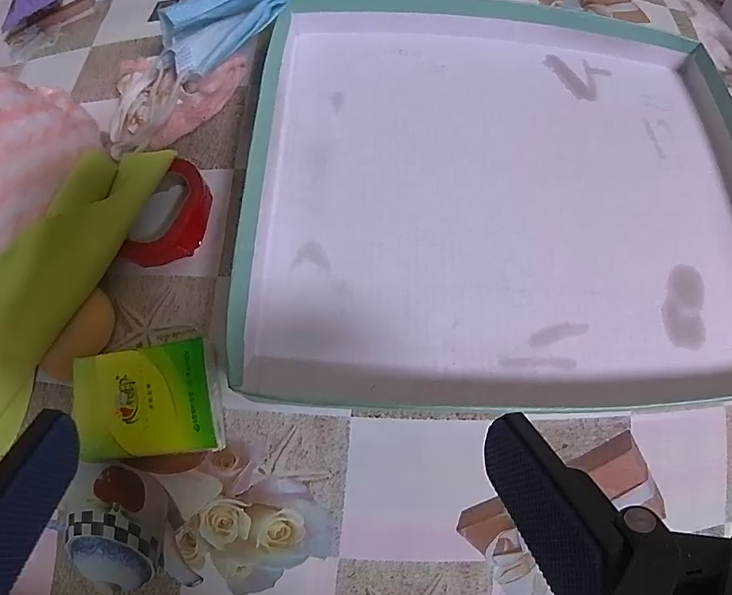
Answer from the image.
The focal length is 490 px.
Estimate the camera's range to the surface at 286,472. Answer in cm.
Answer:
19.6cm.
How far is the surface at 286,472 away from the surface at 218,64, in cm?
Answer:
19.4cm.
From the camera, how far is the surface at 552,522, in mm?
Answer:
81mm.
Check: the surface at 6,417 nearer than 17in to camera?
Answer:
Yes.
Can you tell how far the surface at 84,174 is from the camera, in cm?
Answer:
20.6cm.
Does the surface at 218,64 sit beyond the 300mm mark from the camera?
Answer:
No.
